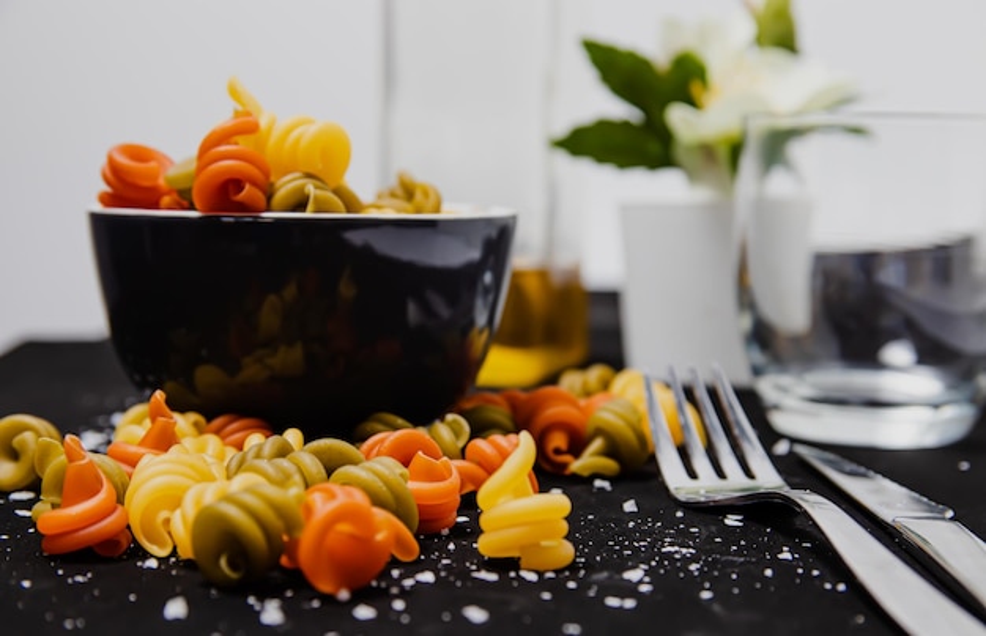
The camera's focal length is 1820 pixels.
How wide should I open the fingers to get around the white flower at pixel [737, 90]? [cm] 6.1 centimetres or so.
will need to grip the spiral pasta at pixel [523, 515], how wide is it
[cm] About 2.3 centimetres across.
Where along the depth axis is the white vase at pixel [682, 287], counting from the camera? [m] It's about 0.680 metres away.
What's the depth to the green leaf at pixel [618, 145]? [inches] It's 26.7 inches away.
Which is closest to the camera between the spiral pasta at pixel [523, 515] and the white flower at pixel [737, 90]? Going with the spiral pasta.
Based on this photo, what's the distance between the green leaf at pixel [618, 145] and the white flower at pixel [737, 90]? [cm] Straight line: 4.9 centimetres.
